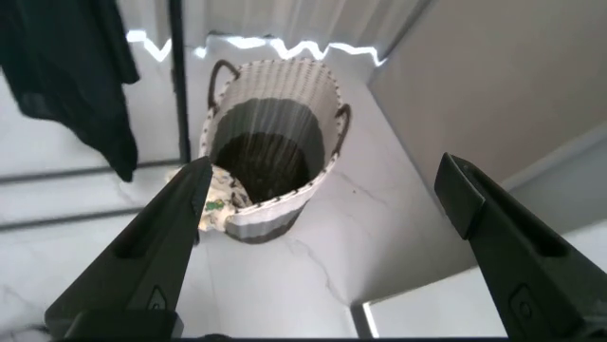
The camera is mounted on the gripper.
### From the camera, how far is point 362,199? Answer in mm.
I'd say 1229mm.

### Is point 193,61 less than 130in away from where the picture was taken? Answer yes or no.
yes

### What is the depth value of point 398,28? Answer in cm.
The camera is 160.2cm from point 398,28.

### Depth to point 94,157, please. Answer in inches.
Maybe 39.3in.

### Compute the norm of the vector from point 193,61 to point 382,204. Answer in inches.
I'd say 40.2in.

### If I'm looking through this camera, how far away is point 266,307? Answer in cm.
I'd estimate 92.7cm.

